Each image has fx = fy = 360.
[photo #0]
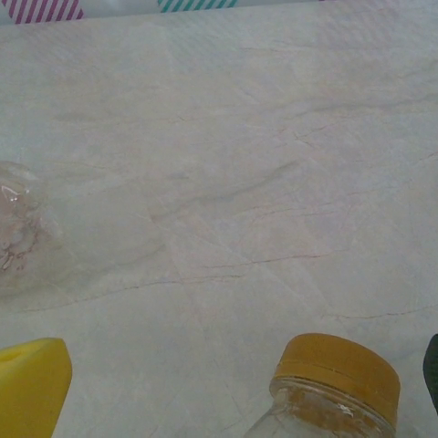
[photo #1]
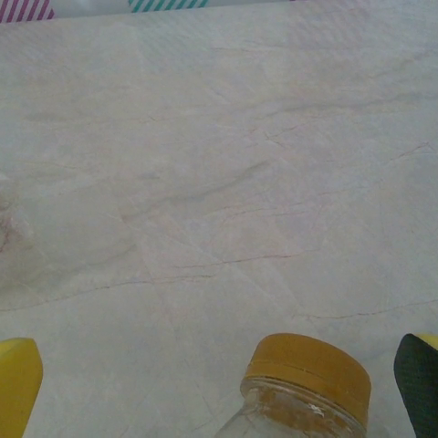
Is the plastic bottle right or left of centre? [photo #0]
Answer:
right
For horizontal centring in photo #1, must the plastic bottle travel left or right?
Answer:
left
